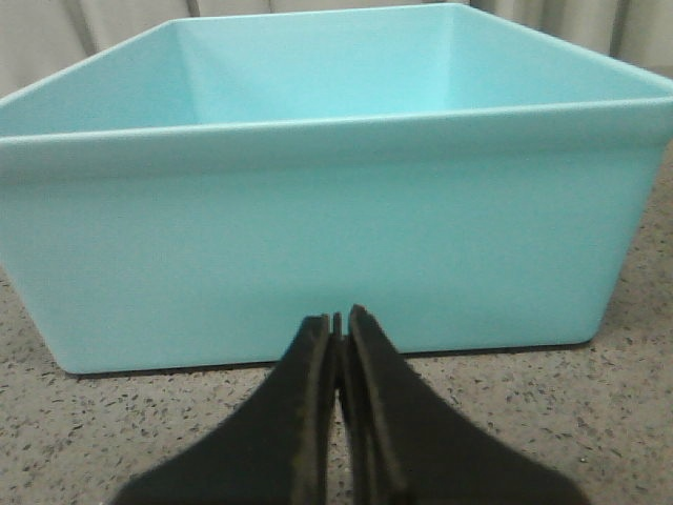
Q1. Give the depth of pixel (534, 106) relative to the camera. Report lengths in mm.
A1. 153 mm

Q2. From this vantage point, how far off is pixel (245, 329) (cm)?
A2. 19.5 cm

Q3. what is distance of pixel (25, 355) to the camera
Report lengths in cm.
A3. 22.3 cm

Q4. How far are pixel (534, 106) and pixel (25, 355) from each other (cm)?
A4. 22.4 cm

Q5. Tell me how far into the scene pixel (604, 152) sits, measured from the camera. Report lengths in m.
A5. 0.160 m

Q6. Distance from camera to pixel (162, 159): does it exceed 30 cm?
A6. Nope

